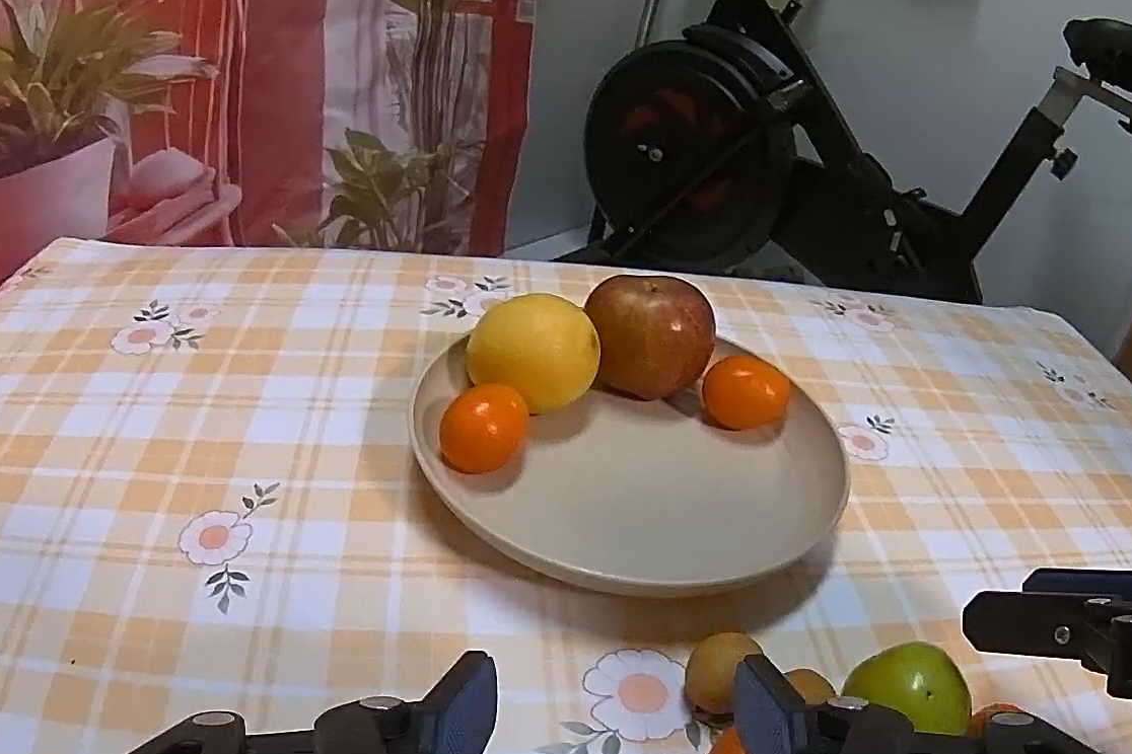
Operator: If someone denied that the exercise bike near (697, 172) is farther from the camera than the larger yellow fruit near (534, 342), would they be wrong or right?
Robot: wrong
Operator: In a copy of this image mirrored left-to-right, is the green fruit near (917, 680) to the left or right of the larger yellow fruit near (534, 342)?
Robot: left
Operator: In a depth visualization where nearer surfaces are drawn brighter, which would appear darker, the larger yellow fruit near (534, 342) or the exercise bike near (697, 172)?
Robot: the exercise bike
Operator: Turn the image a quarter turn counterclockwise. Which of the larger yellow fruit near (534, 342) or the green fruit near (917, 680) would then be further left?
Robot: the larger yellow fruit
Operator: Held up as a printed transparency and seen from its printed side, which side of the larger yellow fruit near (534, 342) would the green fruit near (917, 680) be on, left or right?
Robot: right
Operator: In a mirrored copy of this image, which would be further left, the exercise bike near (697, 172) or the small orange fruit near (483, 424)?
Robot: the exercise bike
